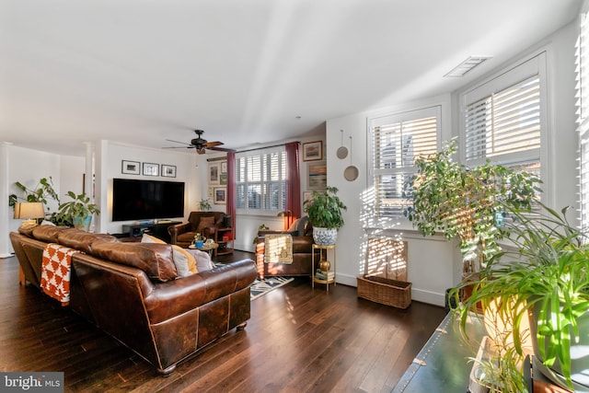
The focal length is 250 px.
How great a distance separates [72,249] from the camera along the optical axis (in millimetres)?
2336

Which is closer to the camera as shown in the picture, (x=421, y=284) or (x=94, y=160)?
(x=421, y=284)

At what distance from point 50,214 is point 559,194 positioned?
29.7 ft

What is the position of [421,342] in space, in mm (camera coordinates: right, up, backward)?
(1118, -1293, -2240)

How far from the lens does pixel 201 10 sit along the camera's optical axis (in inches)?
63.1

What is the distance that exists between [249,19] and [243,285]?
83.3 inches

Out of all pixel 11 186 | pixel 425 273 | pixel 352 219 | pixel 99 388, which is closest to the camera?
pixel 99 388

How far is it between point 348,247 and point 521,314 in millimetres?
3083

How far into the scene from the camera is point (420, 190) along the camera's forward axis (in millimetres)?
2498

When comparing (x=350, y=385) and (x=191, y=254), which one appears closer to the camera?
(x=350, y=385)

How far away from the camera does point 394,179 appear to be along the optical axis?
11.2 feet

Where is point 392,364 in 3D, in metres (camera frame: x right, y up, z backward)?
(0.75, -1.29, -1.95)

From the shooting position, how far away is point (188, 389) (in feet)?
5.48

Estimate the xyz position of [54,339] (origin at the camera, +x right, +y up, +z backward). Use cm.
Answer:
(-213, -127, -225)

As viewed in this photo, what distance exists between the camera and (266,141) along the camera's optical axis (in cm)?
538

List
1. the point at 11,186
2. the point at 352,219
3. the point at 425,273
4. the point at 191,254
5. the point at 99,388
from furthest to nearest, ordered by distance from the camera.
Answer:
the point at 11,186
the point at 352,219
the point at 425,273
the point at 191,254
the point at 99,388

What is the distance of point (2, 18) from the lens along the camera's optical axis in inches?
65.7

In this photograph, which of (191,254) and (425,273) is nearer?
(191,254)

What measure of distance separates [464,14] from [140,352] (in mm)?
3245

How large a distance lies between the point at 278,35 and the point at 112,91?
215cm

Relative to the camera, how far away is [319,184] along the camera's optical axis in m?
4.90

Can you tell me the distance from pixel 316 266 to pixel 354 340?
173 cm

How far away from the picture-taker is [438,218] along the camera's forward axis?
245 centimetres
